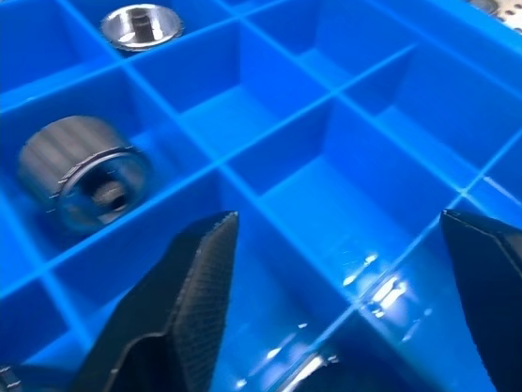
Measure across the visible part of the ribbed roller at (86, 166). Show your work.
True size ≈ 3.5 cm
Opposite edges: (48, 211), (116, 131)
Size in the image = √((116 − 48)² + (211 − 131)²) = 105 px
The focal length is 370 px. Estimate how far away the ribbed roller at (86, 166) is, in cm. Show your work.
Distance from the camera = focal length × true size / size in the image = 370 × 3.5 / 105 = 12.3 cm
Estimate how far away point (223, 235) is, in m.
0.092
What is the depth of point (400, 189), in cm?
14.8
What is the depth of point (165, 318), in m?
0.060
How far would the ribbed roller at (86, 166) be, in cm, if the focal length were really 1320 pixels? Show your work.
Distance from the camera = focal length × true size / size in the image = 1320 × 3.5 / 105 = 44.0 cm
